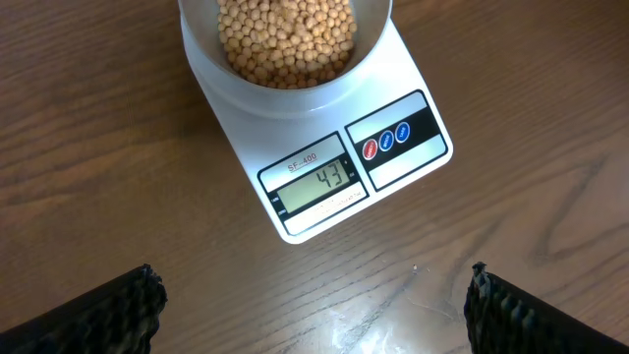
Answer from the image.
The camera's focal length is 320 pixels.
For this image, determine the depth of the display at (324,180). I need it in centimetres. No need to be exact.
Close to 24 centimetres.

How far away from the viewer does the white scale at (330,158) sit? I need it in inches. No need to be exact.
Approximately 9 inches.

